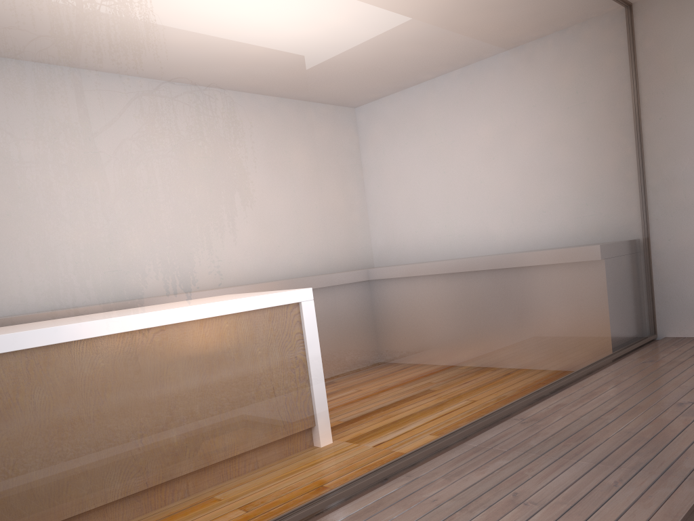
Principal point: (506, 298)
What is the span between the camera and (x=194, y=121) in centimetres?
169

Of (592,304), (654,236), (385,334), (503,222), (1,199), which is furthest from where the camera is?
(654,236)

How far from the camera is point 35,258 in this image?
139 centimetres

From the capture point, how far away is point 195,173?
169cm

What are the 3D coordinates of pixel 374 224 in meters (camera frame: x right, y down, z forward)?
(-0.52, -0.29, 2.22)

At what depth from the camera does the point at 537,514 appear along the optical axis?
5.79 ft

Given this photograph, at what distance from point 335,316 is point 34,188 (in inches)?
36.4

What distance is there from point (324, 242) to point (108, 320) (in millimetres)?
714

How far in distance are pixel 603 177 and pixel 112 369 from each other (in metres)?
2.95

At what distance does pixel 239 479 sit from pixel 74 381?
55cm

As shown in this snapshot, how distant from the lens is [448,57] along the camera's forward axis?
258 cm

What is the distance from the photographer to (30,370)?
1.38m

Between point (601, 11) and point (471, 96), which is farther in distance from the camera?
point (601, 11)

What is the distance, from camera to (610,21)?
3877mm

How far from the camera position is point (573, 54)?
11.4ft

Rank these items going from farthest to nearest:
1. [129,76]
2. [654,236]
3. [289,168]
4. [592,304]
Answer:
[654,236]
[592,304]
[289,168]
[129,76]

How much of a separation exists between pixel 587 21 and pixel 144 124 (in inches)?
111

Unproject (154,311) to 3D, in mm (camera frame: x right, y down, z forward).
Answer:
(-987, 35, 1593)

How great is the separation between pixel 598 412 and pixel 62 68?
2309 mm

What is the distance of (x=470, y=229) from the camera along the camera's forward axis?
8.76 feet

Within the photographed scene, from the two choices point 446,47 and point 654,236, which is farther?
point 654,236

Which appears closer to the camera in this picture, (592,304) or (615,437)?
(615,437)

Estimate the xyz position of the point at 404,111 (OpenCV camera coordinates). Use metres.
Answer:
(-0.44, -0.78, 2.36)
